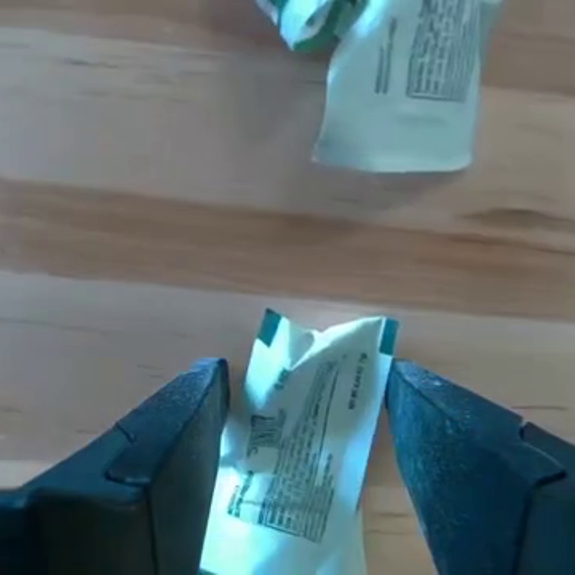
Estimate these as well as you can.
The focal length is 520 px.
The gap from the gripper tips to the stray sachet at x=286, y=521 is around 1.3 inches.
